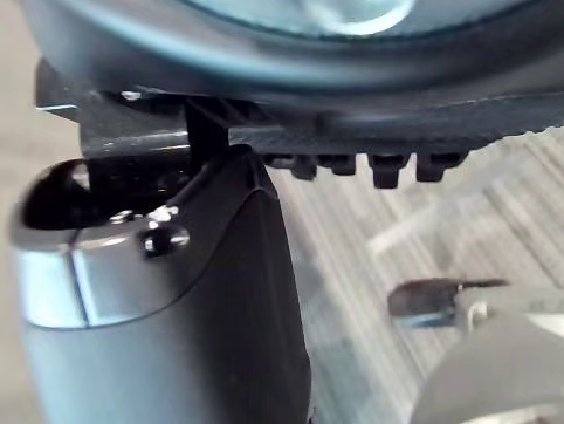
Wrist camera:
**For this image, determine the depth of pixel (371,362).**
59.0 centimeters

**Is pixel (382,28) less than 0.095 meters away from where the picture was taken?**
Yes

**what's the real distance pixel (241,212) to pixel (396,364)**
59.6 centimeters

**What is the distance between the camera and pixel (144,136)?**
5.7 centimeters

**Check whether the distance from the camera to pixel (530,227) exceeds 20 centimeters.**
Yes

